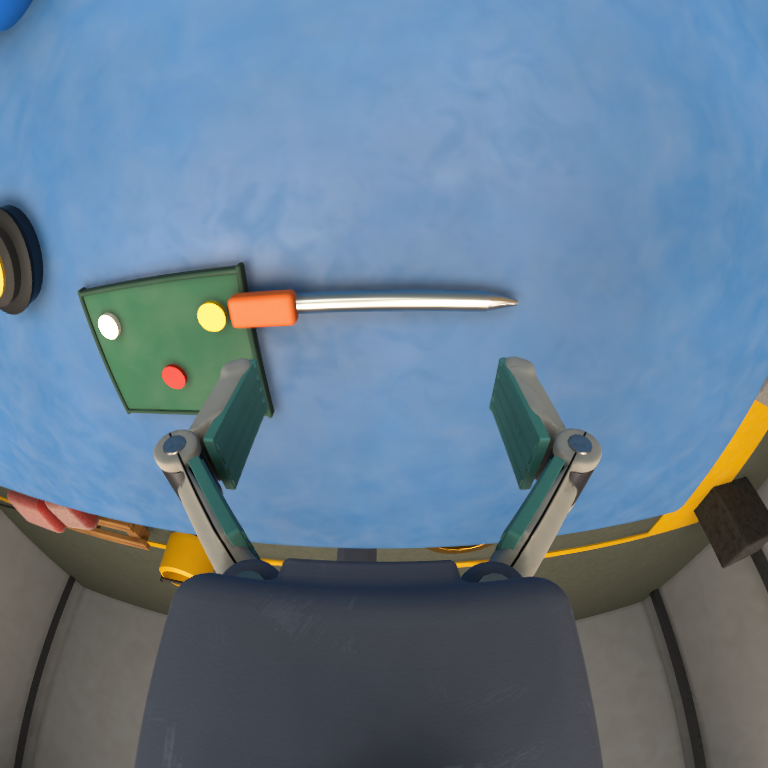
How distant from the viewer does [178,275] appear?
21.1 cm

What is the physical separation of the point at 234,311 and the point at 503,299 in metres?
0.174

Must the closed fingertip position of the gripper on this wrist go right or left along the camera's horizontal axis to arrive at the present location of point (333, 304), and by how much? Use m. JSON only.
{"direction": "left", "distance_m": 0.029}

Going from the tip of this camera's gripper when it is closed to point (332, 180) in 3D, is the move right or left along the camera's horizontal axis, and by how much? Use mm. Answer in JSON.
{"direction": "left", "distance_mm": 28}

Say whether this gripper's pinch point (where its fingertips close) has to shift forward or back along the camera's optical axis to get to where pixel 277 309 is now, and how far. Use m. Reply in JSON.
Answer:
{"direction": "forward", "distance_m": 0.079}

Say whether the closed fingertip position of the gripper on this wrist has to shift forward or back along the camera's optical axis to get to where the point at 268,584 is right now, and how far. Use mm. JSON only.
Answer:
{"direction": "back", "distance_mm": 84}

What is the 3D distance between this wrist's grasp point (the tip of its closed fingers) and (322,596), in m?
0.093

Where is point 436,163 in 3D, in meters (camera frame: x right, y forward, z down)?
(0.030, 0.182, -0.128)

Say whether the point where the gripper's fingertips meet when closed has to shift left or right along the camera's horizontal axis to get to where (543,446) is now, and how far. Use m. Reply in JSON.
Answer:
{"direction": "right", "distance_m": 0.049}

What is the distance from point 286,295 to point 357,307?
4.5 centimetres

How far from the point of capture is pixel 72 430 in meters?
0.315

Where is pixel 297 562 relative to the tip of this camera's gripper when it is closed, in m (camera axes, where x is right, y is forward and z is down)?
(-0.013, -0.077, 0.031)

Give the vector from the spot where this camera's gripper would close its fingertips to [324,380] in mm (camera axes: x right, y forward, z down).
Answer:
(-43, 137, -4)

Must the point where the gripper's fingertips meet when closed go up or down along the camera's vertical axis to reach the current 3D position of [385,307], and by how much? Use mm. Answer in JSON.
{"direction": "up", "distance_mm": 49}

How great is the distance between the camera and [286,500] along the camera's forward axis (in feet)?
1.205

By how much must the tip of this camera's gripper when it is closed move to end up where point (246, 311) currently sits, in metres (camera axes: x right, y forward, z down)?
(-0.084, 0.079, -0.047)

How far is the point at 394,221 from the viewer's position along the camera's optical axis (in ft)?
0.670

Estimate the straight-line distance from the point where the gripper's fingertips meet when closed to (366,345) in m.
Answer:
0.123

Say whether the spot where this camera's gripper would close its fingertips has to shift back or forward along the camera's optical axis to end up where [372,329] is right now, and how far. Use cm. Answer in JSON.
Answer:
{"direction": "forward", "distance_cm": 11.2}
